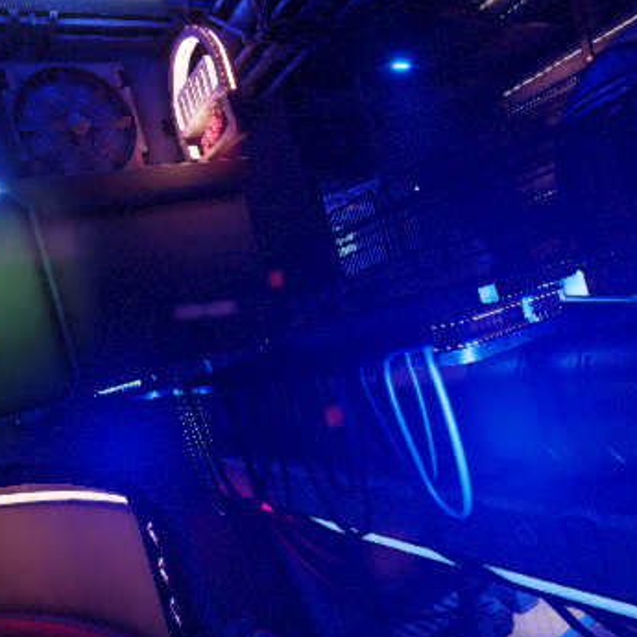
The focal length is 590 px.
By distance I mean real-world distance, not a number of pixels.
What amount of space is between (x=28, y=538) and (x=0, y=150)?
23.1 metres

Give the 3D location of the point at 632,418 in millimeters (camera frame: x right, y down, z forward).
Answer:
(3064, 986, 5848)

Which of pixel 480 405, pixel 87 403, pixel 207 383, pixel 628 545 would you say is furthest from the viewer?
pixel 87 403

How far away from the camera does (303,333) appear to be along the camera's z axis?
9.88 meters

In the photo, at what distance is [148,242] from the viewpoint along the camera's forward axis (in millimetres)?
17221

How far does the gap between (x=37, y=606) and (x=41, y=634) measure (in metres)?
1.54

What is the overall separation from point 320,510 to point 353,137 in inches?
912

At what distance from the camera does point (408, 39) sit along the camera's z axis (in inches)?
968

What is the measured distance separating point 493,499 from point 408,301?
2.72 meters

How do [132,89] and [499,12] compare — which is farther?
[499,12]

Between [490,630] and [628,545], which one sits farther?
[490,630]

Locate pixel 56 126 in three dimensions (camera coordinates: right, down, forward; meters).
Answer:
(-8.25, -6.00, 18.52)

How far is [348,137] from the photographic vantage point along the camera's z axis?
1195 inches

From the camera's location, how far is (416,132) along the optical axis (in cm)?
3318

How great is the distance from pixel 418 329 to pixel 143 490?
13556mm

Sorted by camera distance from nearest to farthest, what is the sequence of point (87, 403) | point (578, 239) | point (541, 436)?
1. point (541, 436)
2. point (87, 403)
3. point (578, 239)

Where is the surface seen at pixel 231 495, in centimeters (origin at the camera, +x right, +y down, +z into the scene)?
(-119, 242, 793)

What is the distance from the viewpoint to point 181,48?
18756mm

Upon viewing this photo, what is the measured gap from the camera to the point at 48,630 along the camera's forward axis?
31.3 meters

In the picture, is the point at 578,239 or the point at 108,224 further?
the point at 578,239

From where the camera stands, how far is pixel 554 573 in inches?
271

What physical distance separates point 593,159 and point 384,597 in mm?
15396

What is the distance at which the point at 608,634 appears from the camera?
20.2m
